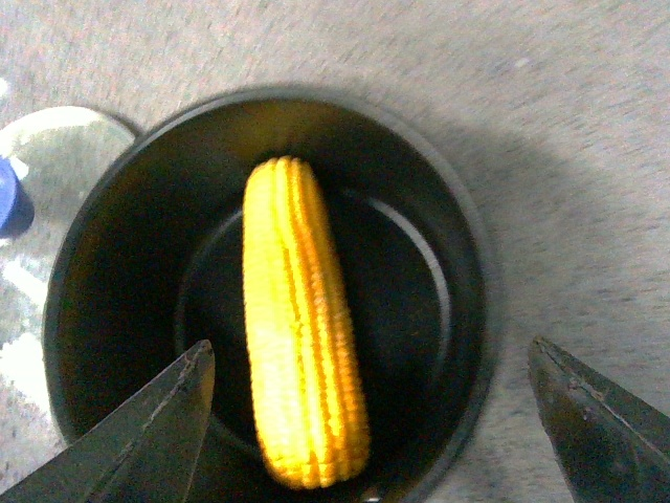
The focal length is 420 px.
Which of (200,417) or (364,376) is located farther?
(364,376)

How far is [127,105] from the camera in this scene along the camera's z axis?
0.287m

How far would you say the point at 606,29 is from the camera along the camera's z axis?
0.227 metres

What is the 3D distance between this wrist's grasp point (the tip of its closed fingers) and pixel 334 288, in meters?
0.097

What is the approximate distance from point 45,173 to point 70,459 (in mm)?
290

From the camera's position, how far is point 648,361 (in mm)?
190

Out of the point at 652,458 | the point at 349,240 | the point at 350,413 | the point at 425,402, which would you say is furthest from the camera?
the point at 349,240

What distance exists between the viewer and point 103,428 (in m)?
0.070

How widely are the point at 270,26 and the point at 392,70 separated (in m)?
0.093

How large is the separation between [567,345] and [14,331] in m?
0.323

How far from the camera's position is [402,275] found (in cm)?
21.7

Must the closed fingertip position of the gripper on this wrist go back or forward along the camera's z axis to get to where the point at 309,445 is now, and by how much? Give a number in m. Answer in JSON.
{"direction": "forward", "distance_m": 0.073}

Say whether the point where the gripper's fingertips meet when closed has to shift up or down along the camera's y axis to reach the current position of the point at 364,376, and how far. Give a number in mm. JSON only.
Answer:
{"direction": "down", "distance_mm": 38}

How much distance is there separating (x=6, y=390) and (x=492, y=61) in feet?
1.157

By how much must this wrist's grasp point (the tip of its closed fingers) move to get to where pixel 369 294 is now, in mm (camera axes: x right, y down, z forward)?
(10, -2, 118)

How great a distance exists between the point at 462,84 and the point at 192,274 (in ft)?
0.623

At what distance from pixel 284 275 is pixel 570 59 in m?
0.196

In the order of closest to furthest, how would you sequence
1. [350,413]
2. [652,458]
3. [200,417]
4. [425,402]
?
[652,458] < [200,417] < [350,413] < [425,402]

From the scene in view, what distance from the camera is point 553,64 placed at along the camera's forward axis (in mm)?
229

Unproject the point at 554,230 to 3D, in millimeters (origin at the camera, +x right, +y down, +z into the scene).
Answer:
(111, -13, 210)

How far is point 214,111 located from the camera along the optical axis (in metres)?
0.180

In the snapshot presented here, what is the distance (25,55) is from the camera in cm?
32.0

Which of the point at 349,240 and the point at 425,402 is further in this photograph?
the point at 349,240

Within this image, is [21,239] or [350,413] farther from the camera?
[21,239]

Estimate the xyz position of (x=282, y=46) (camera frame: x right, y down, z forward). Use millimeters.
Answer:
(-35, -137, 271)

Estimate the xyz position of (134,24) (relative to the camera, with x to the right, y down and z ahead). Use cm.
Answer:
(-14.8, -17.0, 30.4)

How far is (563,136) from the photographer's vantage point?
0.718ft
